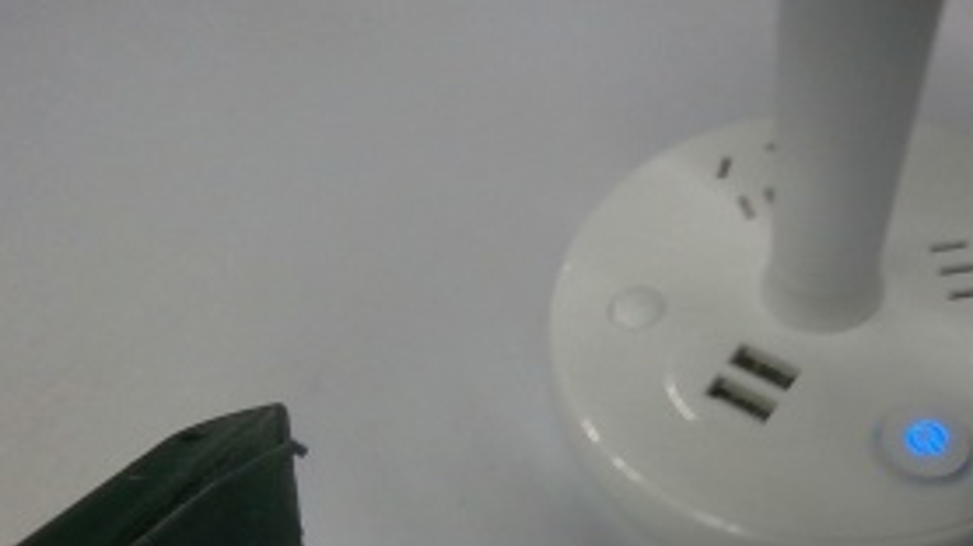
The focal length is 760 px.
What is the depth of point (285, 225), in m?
0.241
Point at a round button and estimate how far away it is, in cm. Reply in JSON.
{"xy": [922, 435], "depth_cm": 13.6}
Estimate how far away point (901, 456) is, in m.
0.134
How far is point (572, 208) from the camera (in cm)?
22.5
